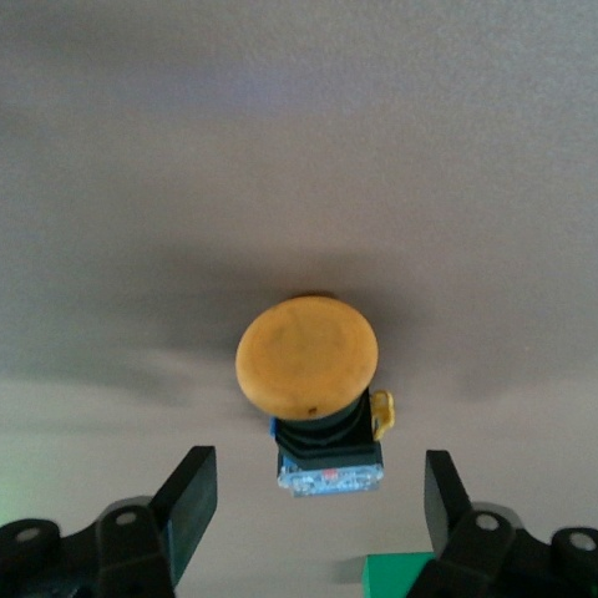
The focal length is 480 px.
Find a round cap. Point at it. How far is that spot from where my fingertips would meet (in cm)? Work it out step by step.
Where the fingertips would meet: pixel (319, 486), depth: about 16.4 cm
Round cap: pixel (305, 355), depth: about 12.5 cm
Ahead = object depth - fingertip depth = 12.5 - 16.4 = -3.9 cm
Right of the fingertips: about -0.1 cm
Down from the fingertips: about -4.9 cm
Distance = sqrt(ahead^2 + right^2 + down^2) = sqrt((-3.9)^2 + (-0.1)^2 + (-4.9)^2) = 6.3 cm
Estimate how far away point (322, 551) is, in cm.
30.8
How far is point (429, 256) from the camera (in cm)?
13.3
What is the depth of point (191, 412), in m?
0.183
